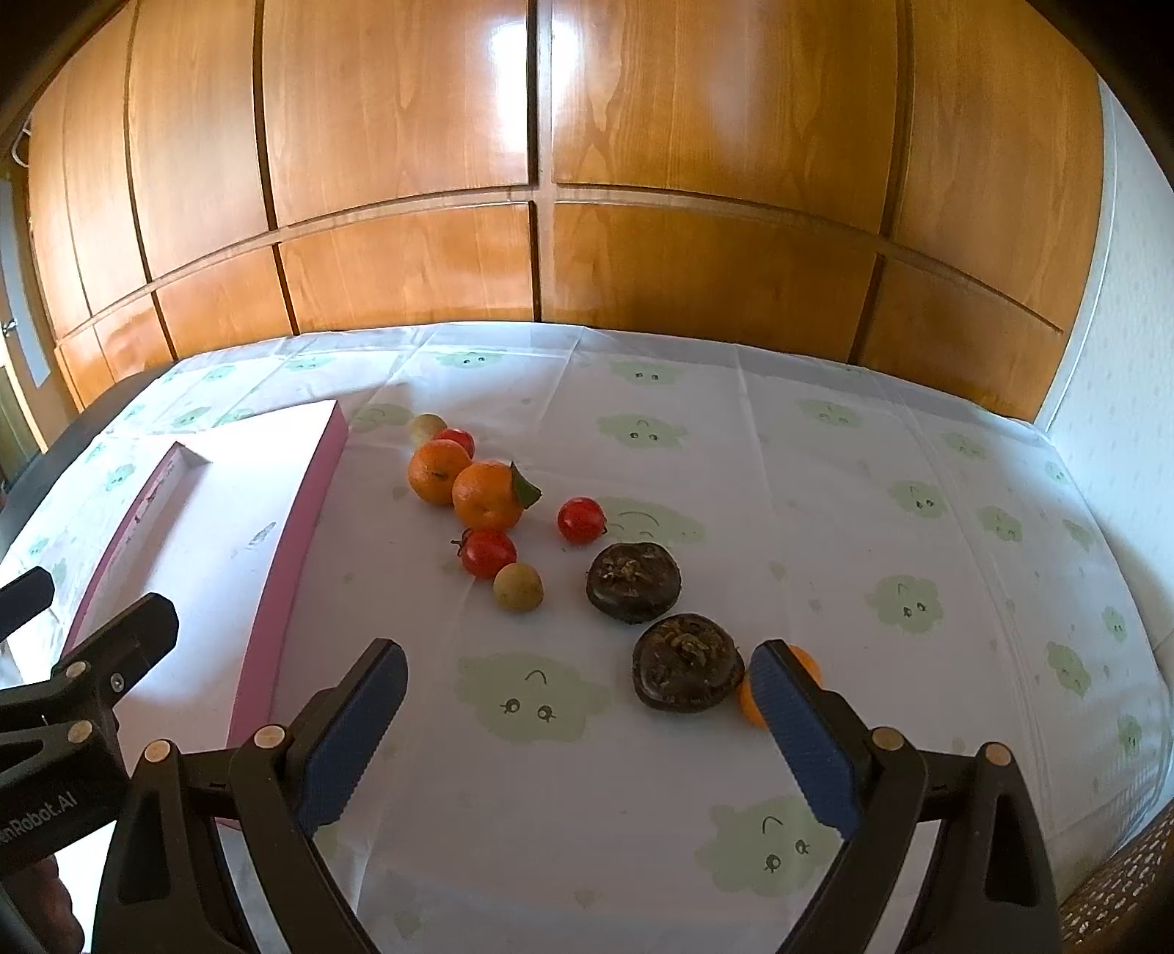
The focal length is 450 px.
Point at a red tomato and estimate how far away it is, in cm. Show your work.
Location: (487, 551)
Edge pixels: (464, 567), (506, 535)
Size in pixels = sqrt((506 - 464)^2 + (567 - 535)^2) = 53 px
Actual size: about 2.7 cm
Distance from the camera = focal length * actual size / size in pixels = 450 * 2.7 / 53 = 22.9 cm
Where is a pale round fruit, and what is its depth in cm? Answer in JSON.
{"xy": [425, 425], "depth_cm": 29.9}
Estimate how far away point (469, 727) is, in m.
0.17
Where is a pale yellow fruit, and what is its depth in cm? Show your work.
Location: (517, 585)
Edge pixels: (500, 607), (537, 570)
Size in pixels = sqrt((537 - 500)^2 + (607 - 570)^2) = 52 px
Actual size: about 2.5 cm
Distance from the camera = focal length * actual size / size in pixels = 450 * 2.5 / 52 = 21.6 cm
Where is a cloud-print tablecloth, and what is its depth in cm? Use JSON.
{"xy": [843, 514], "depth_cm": 27.7}
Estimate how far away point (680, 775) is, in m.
0.16
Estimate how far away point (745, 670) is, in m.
0.20
